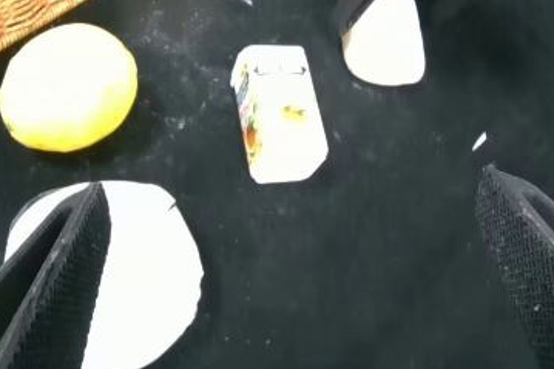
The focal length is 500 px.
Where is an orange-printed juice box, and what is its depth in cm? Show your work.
Location: (278, 110)
Edges: (265, 45), (293, 181)
Apparent size = √((293 - 265)² + (181 - 45)²) = 139 px
Real size ≈ 8.9 cm
Distance = focal length · real size / apparent size = 500 · 8.9 / 139 = 32.0 cm
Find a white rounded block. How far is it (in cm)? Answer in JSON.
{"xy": [383, 40], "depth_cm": 38.2}
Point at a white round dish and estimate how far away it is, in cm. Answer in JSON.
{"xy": [147, 281], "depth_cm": 26.4}
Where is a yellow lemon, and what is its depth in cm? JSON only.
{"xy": [67, 85], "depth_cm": 26.6}
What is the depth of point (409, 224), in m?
0.347
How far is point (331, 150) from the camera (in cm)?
35.2
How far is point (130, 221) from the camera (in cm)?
27.0
